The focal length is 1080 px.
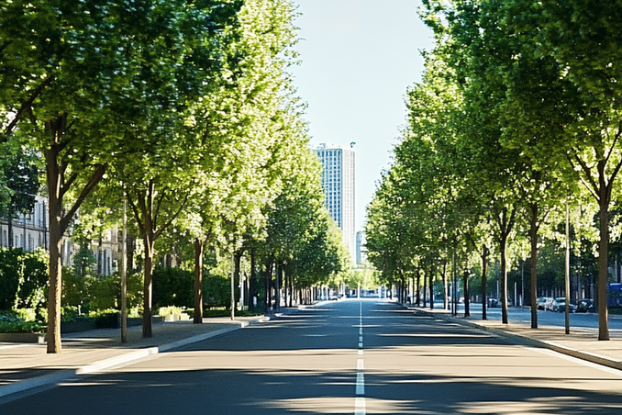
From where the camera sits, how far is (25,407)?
14.2 metres

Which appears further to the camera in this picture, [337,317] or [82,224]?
[337,317]

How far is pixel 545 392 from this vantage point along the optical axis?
1544 centimetres

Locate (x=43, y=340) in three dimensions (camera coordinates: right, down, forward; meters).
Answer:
(-7.59, 3.77, 30.94)

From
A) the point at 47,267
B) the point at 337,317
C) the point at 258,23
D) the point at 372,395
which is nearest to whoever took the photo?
the point at 372,395

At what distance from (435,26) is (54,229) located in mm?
13930

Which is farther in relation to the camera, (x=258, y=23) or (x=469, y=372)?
(x=258, y=23)

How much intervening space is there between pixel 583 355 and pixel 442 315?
41.6 metres

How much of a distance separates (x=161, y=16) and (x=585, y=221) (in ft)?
99.6

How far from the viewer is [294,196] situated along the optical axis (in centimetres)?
6435

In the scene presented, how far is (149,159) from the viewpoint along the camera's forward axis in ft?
80.1

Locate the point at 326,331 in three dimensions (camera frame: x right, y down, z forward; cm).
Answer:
(55, 456, 3944)

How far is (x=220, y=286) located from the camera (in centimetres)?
6704

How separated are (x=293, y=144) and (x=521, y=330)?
17273mm

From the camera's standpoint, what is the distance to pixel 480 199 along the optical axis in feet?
149

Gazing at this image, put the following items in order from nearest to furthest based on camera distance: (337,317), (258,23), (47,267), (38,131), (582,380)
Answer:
(582,380), (38,131), (258,23), (47,267), (337,317)

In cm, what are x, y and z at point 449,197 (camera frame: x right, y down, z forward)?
(680, -47, 5255)

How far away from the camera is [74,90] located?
18145 millimetres

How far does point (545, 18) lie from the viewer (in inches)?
795

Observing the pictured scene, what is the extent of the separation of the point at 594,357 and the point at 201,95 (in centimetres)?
994

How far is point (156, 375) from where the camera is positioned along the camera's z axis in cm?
1914

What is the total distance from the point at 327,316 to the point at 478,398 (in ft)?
171
